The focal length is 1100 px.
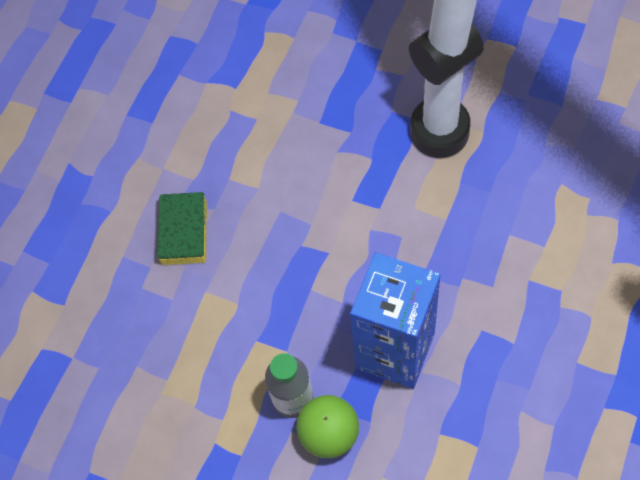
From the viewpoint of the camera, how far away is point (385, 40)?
153.7 centimetres

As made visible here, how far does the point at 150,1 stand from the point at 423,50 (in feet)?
1.66

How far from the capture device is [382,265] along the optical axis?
3.900 feet

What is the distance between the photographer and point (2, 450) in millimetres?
1329

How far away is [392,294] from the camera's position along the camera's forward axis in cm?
117.4

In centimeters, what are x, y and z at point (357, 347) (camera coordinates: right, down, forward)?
(4.3, 12.3, 126.5)

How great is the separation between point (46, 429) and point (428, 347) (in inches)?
18.63

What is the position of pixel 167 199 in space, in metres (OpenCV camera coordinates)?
(-0.197, -0.052, 1.426)

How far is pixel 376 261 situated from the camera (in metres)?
1.19

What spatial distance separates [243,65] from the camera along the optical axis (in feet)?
5.04

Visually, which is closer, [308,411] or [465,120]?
[308,411]

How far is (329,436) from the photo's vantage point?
1248mm

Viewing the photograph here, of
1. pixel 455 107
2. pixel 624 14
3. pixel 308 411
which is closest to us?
pixel 308 411

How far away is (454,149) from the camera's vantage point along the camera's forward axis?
1.44 meters

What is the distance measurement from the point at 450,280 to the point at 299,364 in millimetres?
249

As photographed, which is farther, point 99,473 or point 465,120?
point 465,120

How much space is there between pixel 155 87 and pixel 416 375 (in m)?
0.56

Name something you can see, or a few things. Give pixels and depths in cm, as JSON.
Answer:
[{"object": "bottle", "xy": [288, 384], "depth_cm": 123.1}]
